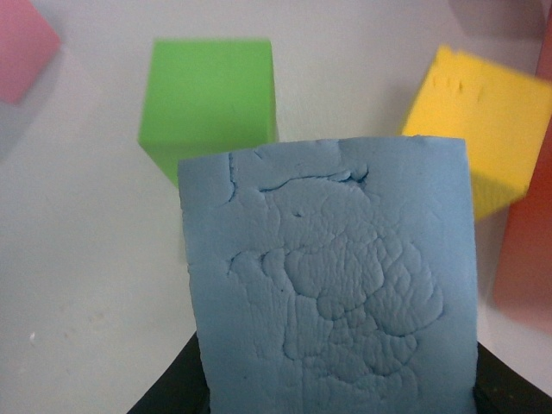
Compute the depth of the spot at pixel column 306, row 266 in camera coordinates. 65 mm.
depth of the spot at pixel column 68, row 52 245 mm.
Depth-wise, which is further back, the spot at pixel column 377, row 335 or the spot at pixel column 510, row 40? The spot at pixel column 510, row 40.
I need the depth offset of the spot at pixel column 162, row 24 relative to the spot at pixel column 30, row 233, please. 35 mm.
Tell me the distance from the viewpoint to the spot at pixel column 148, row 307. 196 mm.
